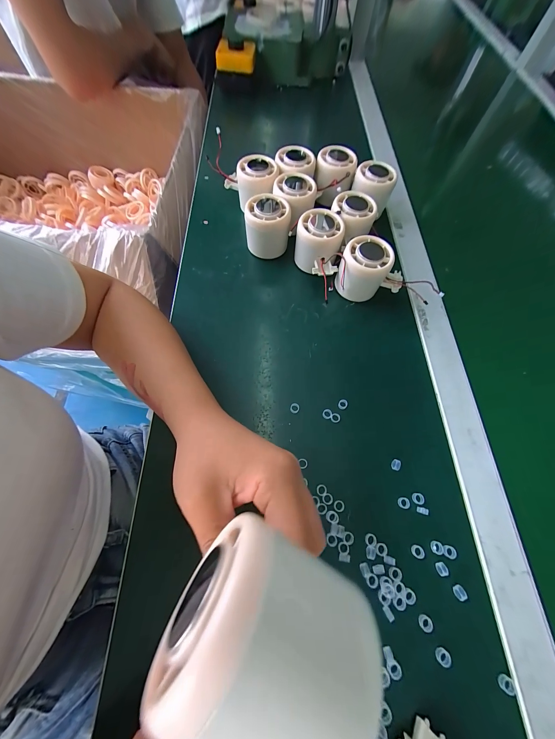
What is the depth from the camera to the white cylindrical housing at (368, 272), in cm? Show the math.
Edge pixels: (334, 278), (402, 278)
Actual size across the view: about 8.1 cm
Apparent size = 402 - 334 = 68 px
Focal length: about 260 px
Distance = focal length * actual size / apparent size = 260 * 8.1 / 68 = 31.0 cm
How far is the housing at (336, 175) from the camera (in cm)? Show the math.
Edge pixels: (335, 145), (328, 207)
Actual size across the view: about 8.8 cm
Apparent size = sqrt((335 - 328)^2 + (207 - 145)^2) = 62 px
Distance = focal length * actual size / apparent size = 260 * 8.8 / 62 = 36.9 cm
